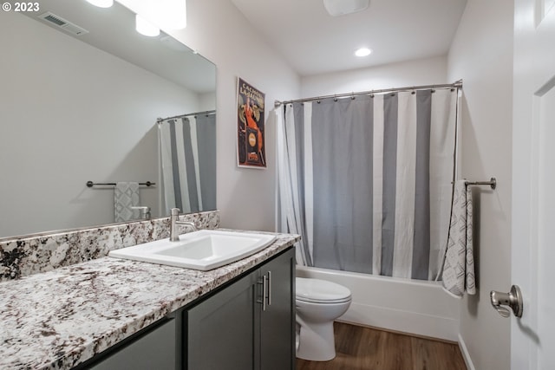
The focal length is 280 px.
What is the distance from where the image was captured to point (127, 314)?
22.8 inches

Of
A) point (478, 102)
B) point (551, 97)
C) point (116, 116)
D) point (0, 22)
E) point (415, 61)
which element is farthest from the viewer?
point (415, 61)

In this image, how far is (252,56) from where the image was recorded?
2193 millimetres

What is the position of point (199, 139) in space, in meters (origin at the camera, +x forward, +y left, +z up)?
(1.63, 0.46, 0.27)

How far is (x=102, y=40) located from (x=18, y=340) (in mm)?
1073

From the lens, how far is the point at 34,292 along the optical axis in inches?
27.8

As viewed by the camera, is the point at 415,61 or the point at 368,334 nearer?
the point at 368,334

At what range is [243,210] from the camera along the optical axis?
80.9 inches

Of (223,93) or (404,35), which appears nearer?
(223,93)

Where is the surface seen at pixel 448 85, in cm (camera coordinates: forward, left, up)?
(212, -132, 77)

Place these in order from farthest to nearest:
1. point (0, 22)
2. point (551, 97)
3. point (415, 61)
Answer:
point (415, 61), point (0, 22), point (551, 97)

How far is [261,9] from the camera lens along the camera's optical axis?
198 centimetres

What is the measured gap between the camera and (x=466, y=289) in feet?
5.23

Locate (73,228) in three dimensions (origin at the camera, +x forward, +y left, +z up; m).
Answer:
(0.99, 0.73, -0.16)

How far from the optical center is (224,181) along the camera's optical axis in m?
1.83

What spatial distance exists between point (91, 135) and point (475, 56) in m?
2.08

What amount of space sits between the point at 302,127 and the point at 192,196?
1.35 metres

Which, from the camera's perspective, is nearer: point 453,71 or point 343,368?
point 343,368

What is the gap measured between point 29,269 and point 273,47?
2387 millimetres

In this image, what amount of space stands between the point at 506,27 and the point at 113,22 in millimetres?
1647

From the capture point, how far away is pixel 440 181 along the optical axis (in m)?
2.16

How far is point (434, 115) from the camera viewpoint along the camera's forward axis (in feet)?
7.16

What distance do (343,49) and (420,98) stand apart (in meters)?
0.85
